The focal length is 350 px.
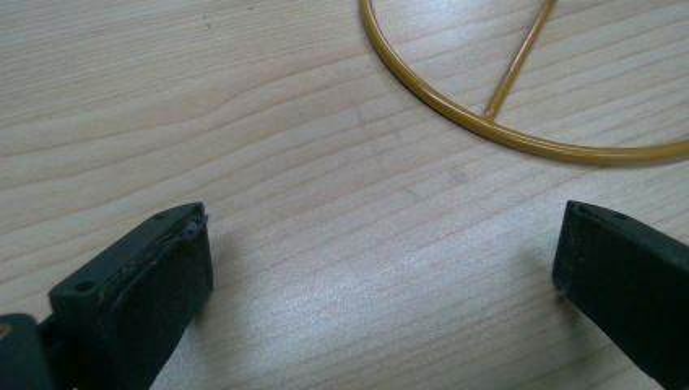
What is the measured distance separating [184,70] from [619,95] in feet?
0.628

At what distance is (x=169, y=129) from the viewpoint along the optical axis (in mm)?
146

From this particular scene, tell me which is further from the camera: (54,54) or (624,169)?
(54,54)

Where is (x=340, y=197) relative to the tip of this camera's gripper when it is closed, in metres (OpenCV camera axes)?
(-0.011, -0.007, 0.017)

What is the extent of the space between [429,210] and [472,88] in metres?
0.062

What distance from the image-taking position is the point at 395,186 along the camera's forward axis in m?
0.132

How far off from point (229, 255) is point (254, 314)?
0.022m

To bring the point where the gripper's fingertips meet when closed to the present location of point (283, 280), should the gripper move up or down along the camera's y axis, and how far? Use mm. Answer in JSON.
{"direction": "down", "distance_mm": 21}

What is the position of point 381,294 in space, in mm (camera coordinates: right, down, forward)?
(12, 33, 115)

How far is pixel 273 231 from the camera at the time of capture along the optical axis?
0.411 ft

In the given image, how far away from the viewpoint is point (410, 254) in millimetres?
121

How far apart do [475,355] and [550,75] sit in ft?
0.404

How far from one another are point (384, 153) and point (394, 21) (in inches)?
2.99

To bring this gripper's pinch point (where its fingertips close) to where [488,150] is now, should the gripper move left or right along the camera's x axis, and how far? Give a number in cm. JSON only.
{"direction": "right", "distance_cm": 4.7}

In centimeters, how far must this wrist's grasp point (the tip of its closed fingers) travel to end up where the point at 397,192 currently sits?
2.2

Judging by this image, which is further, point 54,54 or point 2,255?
point 54,54

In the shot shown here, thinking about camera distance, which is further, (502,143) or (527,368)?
(502,143)

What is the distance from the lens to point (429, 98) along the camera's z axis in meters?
0.145

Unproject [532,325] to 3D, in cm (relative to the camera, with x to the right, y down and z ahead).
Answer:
(5.9, 4.1, 11.0)

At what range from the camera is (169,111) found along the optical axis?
0.150 metres

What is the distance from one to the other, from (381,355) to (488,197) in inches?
2.66

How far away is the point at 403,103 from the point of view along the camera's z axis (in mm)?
149

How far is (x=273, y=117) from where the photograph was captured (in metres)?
0.147

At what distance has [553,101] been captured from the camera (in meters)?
0.148

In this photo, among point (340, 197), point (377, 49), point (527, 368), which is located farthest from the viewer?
point (377, 49)

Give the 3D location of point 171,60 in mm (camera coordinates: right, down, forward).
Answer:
(-81, -63, 163)

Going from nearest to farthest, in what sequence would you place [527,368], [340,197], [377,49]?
[527,368] → [340,197] → [377,49]
